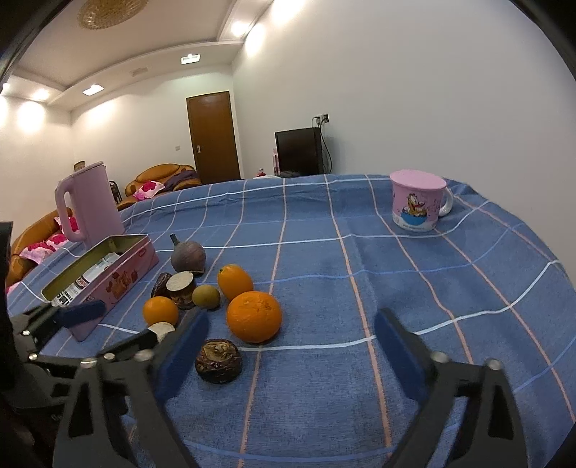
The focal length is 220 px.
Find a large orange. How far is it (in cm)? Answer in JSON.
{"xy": [255, 314], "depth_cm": 16.5}
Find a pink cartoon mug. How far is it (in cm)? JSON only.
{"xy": [417, 190], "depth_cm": 29.0}
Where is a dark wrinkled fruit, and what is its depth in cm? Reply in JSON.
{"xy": [158, 289], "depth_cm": 21.0}
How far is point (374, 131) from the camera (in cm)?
114.6
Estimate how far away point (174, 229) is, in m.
0.44
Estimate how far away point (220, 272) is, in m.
0.21
